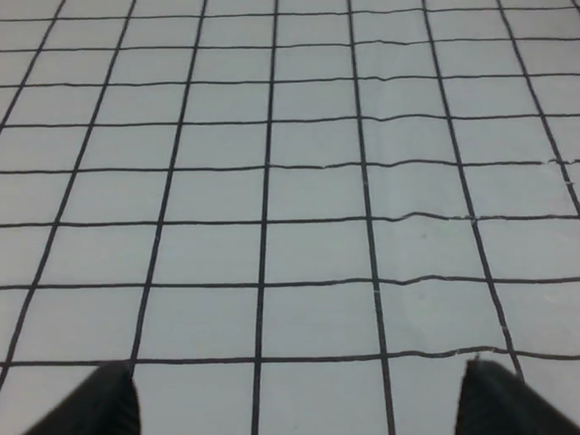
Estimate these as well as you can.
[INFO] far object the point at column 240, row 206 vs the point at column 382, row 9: The point at column 382, row 9
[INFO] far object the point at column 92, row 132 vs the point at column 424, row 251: The point at column 92, row 132
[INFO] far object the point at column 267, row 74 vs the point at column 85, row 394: The point at column 267, row 74
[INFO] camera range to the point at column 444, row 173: 38 centimetres
